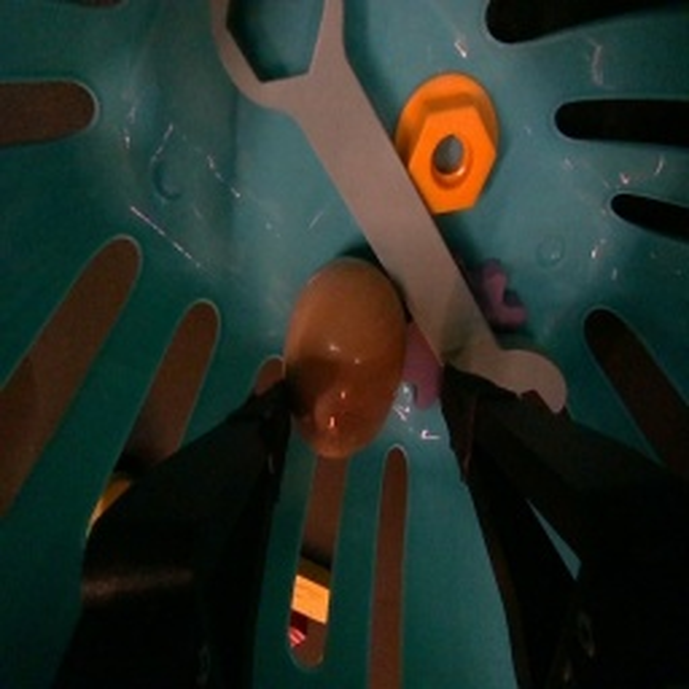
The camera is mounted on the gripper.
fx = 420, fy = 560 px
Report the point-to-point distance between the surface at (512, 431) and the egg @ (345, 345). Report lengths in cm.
Just about 5.3 centimeters.
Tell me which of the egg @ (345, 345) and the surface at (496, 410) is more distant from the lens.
The egg @ (345, 345) lies farther out.
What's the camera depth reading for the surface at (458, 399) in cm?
Roughly 13.0 centimeters.
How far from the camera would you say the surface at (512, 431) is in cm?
Somewhere near 9.7 centimeters.
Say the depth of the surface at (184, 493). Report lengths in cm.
8.1 centimeters.
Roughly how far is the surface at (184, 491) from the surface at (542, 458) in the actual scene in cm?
About 7.2 centimeters apart.
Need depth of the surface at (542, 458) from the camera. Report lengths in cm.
8.6 centimeters from the camera.
